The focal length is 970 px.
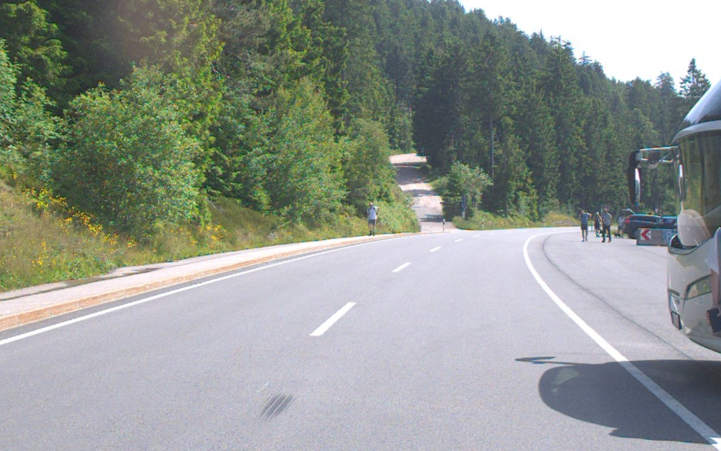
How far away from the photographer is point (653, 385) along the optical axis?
8.69 m

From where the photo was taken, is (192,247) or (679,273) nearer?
(679,273)

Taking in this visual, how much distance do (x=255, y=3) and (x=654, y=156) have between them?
4053 centimetres

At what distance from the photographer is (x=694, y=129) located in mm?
8867

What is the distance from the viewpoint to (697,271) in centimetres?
865

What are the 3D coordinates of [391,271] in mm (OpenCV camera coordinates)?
(718, 1050, 23283)

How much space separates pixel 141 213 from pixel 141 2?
32.5ft

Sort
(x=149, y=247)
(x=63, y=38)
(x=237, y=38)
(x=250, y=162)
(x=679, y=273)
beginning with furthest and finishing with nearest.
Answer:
(x=237, y=38) > (x=250, y=162) > (x=63, y=38) > (x=149, y=247) > (x=679, y=273)

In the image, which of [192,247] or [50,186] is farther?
[192,247]

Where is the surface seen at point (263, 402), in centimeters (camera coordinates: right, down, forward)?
(-76, 131, 756)

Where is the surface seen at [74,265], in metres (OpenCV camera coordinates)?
(-6.04, 0.81, 20.15)

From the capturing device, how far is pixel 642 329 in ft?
42.4

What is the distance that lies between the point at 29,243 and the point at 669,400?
588 inches

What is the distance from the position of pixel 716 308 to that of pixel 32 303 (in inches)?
387

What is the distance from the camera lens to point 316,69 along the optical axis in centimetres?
6247

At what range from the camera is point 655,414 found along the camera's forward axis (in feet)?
24.8

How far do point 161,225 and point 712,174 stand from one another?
2215 cm

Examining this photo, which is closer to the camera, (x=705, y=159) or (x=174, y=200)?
(x=705, y=159)

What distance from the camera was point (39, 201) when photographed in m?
23.7

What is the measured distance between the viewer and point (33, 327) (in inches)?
476

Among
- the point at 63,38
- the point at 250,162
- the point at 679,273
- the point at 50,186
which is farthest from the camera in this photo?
the point at 250,162

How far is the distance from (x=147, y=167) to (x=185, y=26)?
351 inches

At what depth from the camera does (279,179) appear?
47.9 metres
